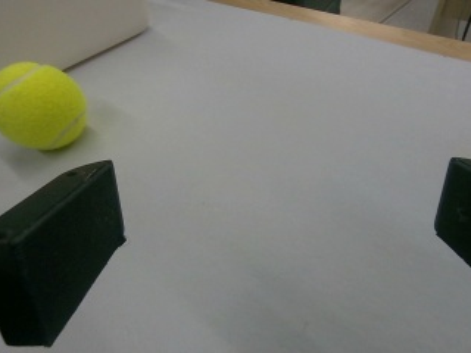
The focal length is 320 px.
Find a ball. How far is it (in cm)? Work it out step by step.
Location: (36, 105)
Endpoints: (35, 62), (35, 149)
Size in the image = 149 − 62 = 87 px
Real size ≈ 6.4 cm
Depth = focal length × real size / size in the image = 320 × 6.4 / 87 = 23.5 cm
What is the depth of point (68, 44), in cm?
34.3
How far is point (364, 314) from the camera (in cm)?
16.4
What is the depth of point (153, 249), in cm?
19.6
